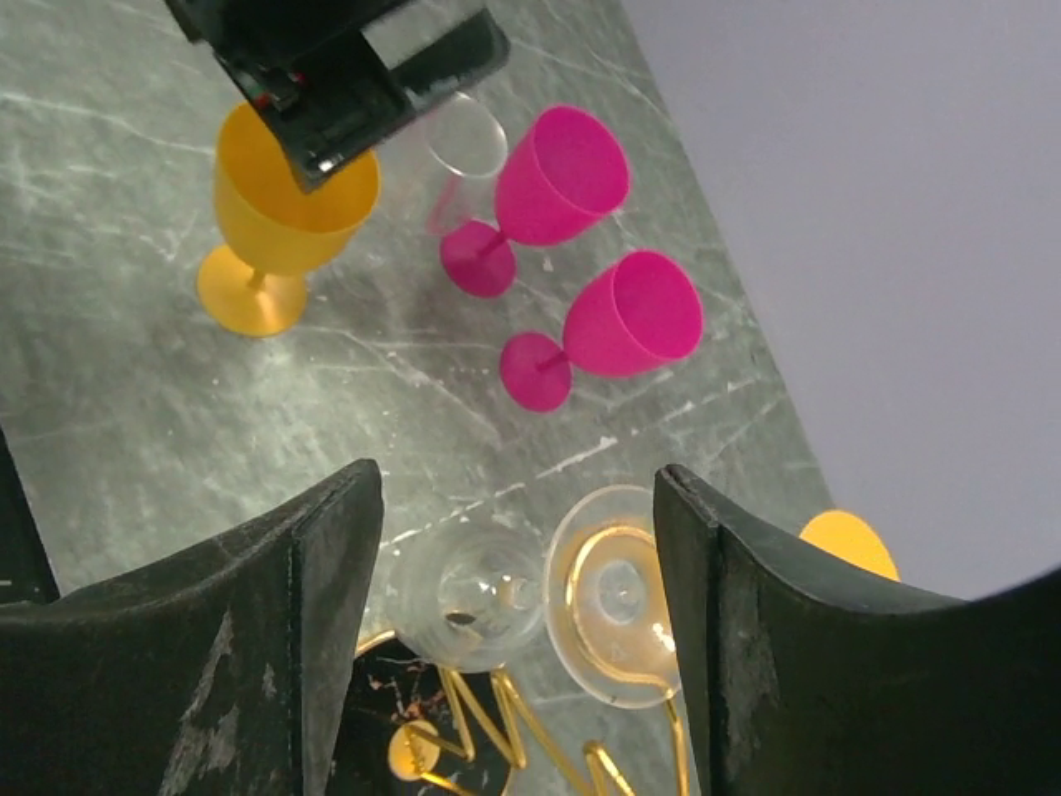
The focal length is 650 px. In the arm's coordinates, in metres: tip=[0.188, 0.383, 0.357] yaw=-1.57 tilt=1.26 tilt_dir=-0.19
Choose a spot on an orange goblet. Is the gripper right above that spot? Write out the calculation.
Orange goblet: at (282, 231)
Going straight down, the gripper lands at: (276, 561)
Gap right in the picture: about -0.042 m
Gap up in the picture: about 0.150 m
Picture right, in the arm's axes = (cos(yaw), sin(yaw)) = (cos(-1.57), sin(-1.57)) = (0.001, -1.000)
Picture up, in the arm's axes = (-sin(yaw), cos(yaw)) = (1.000, 0.001)
Move = gap right * picture right + gap up * picture up = -0.042 * (0.001, -1.000) + 0.150 * (1.000, 0.001) = (0.150, 0.042) m
New position = tip + move = (0.188, 0.383) + (0.150, 0.042) = (0.338, 0.425) m
Length of the move = sqrt(0.150^2 + 0.042^2) = 0.156 m
Lined up (within 0.02 m)? 0.156 >= 0.02, so no
